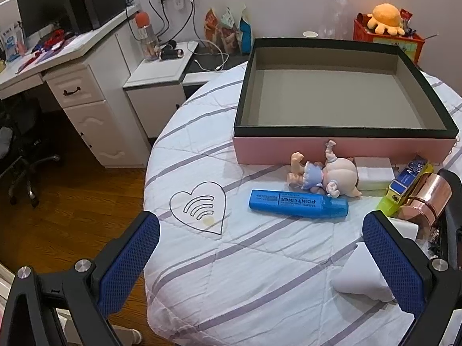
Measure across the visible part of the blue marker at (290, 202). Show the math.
Actual size ~ 10.3 cm
Opposite edges: (249, 198), (348, 209)
Size in pixels = sqrt((348 - 249)**2 + (209 - 198)**2) = 100 px
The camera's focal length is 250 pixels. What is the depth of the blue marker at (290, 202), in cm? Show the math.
Depth = focal length * actual size / size in pixels = 250 * 10.3 / 100 = 25.8 cm
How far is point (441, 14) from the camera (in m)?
0.987
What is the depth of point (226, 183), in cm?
28.0
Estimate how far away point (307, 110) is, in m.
0.357
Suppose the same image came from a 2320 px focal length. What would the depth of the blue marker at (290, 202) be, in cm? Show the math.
Depth = focal length * actual size / size in pixels = 2320 * 10.3 / 100 = 239.0 cm
